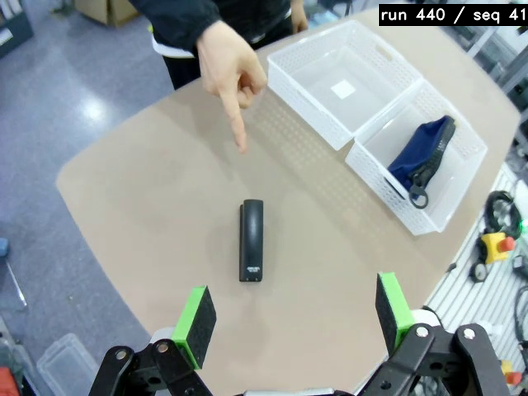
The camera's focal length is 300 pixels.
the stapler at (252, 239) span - 11.5 cm
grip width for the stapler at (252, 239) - 3.2 cm
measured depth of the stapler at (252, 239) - 40.5 cm
